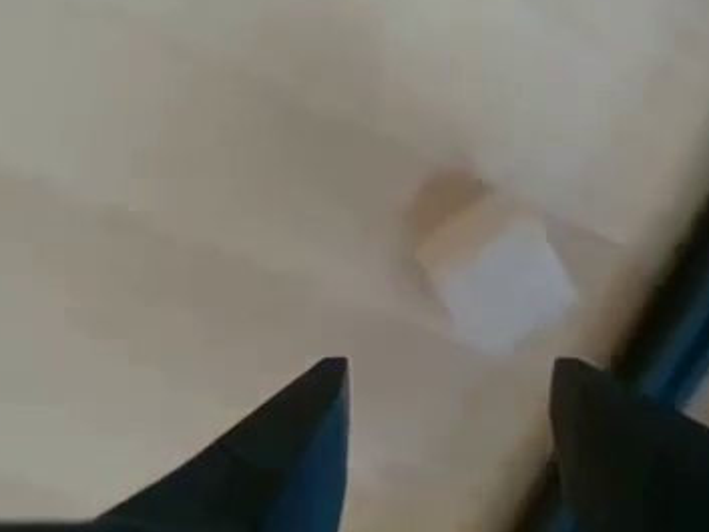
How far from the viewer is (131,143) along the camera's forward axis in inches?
6.72

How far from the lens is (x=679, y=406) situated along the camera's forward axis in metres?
0.183

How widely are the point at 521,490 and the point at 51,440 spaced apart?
14.5cm

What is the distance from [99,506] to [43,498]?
1.7 centimetres

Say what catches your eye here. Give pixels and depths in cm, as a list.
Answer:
- tan block (493, 274): 16.4 cm

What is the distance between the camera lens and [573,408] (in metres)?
0.091

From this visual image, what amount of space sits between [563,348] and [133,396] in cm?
12.7

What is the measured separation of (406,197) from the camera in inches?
6.99

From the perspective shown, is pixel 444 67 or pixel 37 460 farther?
pixel 37 460

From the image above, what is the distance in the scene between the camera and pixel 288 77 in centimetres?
16.8

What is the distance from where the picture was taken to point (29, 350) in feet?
0.609

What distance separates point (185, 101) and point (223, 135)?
1.2cm

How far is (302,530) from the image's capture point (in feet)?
0.241

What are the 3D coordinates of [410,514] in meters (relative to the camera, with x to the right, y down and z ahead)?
(0.018, 0.080, 0.207)

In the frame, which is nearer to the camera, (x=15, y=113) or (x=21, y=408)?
(x=15, y=113)

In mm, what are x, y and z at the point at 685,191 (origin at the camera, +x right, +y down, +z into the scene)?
(94, -21, 179)

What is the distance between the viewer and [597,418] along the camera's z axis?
0.271 ft
